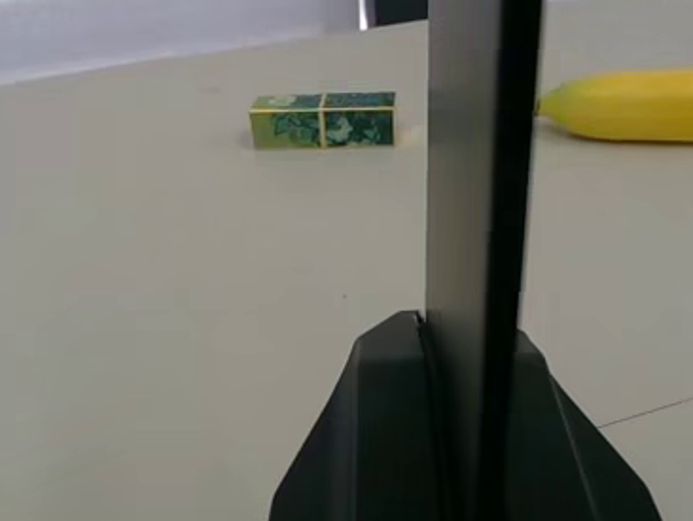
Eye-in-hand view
Operator: How far is the spot at (665, 370) from where the picture was taken?
Robot: 22.0 cm
Operator: Find the distance between the spot at (201, 377) and the spot at (59, 71).
Robot: 48.6 cm
Operator: What depth would a depth sensor at the camera report for the spot at (652, 508)?
Robot: 6.7 cm
Operator: Distance of the spot at (190, 152) from the lens?
Robot: 38.6 cm
